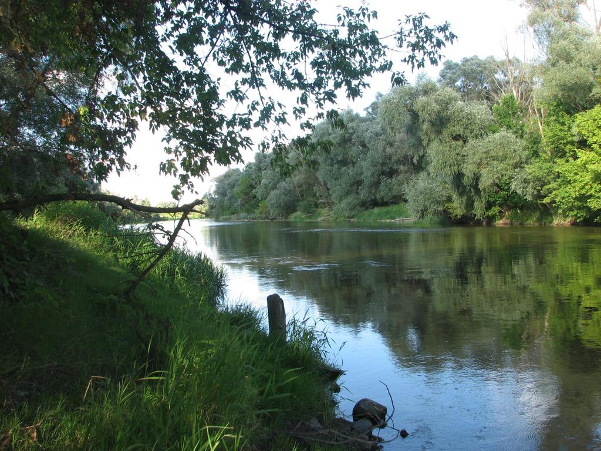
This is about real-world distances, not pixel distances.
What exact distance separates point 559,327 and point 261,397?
6304mm

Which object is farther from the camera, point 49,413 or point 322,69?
point 322,69

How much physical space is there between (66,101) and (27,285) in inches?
344

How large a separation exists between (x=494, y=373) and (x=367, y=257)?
43.0 feet

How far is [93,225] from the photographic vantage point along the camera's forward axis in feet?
34.5

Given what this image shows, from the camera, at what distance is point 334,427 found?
4727 millimetres

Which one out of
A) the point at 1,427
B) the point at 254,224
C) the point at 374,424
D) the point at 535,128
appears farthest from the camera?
the point at 254,224

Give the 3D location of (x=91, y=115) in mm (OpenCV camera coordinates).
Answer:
(-2515, -1323, 5992)

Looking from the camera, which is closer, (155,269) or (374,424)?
(374,424)

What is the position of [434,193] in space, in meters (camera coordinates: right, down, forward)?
(10.10, -2.41, 37.56)

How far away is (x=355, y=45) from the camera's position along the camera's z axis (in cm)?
697

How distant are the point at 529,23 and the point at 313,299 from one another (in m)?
30.4

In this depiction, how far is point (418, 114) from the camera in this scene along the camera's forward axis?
38.1 metres

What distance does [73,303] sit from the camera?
202 inches

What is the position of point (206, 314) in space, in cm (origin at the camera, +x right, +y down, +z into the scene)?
(-122, 116, 650)

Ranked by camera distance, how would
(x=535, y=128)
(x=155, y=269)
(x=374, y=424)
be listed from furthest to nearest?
1. (x=535, y=128)
2. (x=155, y=269)
3. (x=374, y=424)

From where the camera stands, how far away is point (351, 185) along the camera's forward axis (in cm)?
5534

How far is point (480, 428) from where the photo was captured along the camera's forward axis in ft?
16.4

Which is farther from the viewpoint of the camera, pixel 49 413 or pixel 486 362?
pixel 486 362

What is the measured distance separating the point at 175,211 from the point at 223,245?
2518 cm

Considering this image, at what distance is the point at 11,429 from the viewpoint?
2.93 m

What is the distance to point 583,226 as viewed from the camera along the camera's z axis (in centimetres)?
3059

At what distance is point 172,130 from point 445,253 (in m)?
16.0
